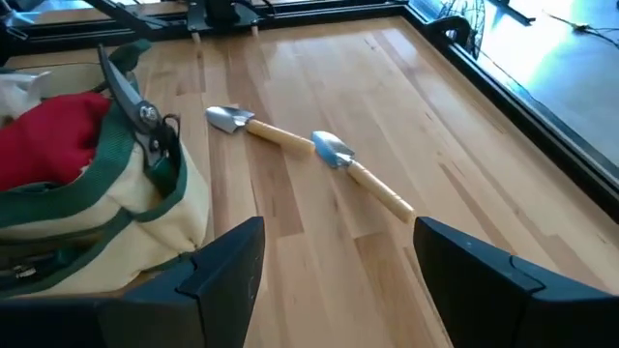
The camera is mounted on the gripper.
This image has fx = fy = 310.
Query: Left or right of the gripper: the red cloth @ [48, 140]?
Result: left
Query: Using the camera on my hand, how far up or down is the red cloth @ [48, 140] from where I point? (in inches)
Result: 0.4 up
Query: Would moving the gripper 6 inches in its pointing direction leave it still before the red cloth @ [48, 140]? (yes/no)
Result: no
